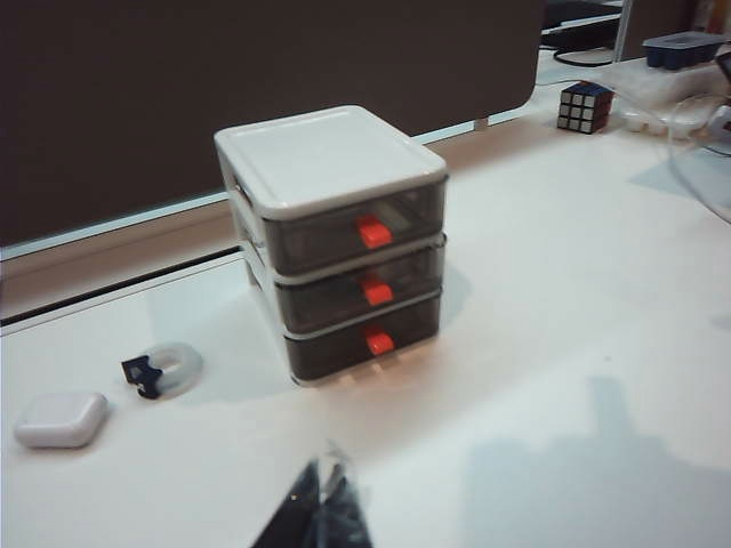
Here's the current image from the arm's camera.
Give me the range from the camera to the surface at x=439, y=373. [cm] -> The surface at x=439, y=373 sits about 41.0 centimetres away.
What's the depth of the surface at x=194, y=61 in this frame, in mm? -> Roughly 579 millimetres.
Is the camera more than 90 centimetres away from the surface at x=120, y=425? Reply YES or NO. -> NO
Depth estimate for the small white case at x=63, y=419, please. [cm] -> Depth: 36.2 centimetres.
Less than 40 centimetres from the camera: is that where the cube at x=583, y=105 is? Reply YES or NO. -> NO
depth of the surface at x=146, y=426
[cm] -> Close to 38.1 centimetres.
